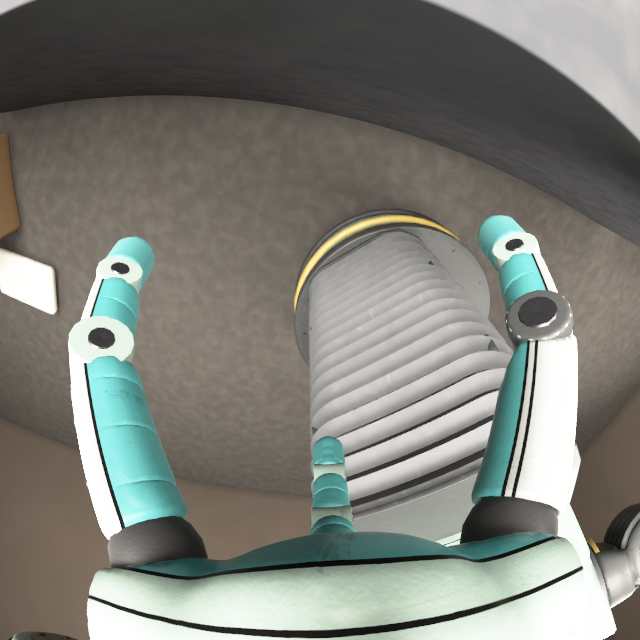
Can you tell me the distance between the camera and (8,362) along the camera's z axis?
1.196 m

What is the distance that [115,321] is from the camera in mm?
72

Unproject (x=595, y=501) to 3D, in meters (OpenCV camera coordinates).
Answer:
(2.212, 1.458, 1.615)

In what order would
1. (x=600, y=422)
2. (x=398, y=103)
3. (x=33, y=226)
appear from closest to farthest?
1. (x=398, y=103)
2. (x=33, y=226)
3. (x=600, y=422)

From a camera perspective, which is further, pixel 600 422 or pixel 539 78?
pixel 600 422

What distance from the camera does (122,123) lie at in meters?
0.705

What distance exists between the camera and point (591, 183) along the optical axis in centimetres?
28.6

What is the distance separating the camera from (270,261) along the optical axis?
0.982 meters

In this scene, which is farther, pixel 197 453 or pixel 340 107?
pixel 197 453

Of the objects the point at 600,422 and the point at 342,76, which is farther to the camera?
the point at 600,422

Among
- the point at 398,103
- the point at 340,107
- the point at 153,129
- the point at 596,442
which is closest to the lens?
the point at 398,103

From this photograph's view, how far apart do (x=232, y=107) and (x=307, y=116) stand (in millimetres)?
208

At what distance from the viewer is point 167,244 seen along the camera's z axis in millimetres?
931

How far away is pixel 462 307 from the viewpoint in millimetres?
419

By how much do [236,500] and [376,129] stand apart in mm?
1986

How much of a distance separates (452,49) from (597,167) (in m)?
0.213

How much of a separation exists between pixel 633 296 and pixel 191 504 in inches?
106.77

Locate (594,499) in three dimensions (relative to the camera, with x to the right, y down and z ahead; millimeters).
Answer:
(2212, 1446, 1633)

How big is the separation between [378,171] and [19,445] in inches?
105.02

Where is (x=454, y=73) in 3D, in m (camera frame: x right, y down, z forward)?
(0.087, -0.159, 0.152)

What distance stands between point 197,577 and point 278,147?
3.023 feet

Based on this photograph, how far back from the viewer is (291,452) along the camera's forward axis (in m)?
1.540

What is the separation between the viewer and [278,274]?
100.8cm
